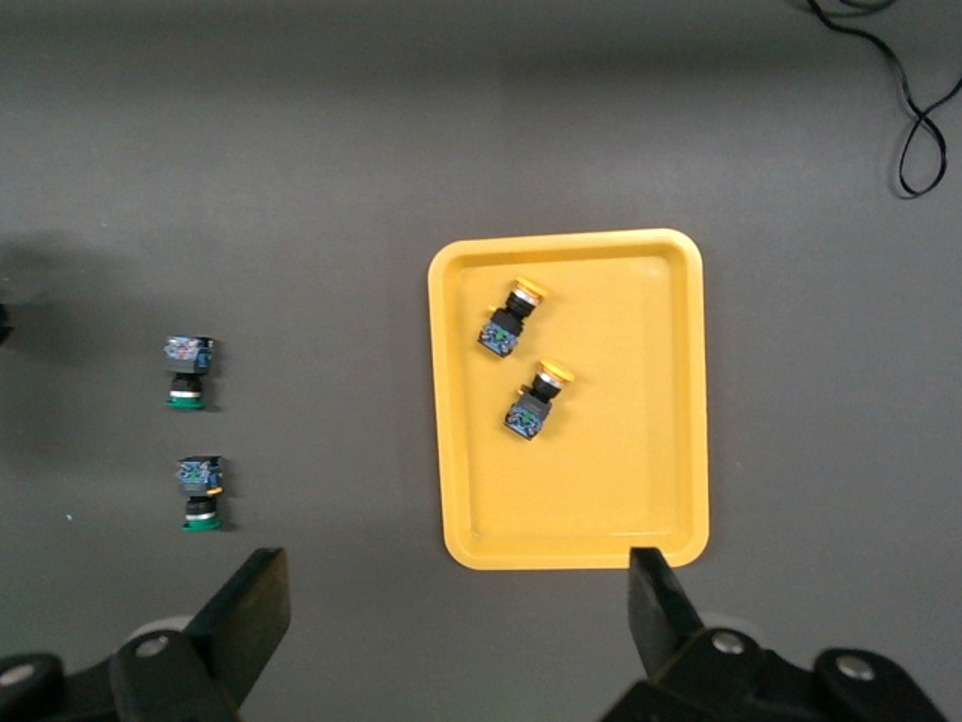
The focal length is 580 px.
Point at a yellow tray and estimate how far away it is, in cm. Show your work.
Pixel: (609, 482)
Endpoints: (563, 234), (576, 568)
Span in the image = sqrt((576 - 563)**2 + (568 - 234)**2) = 334 px
Actual span ~ 33.7 cm
Depth = focal length * actual span / span in the image = 580 * 33.7 / 334 = 58.5 cm
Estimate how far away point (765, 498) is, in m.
0.591
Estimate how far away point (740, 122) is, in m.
0.567
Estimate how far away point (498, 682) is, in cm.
63.6
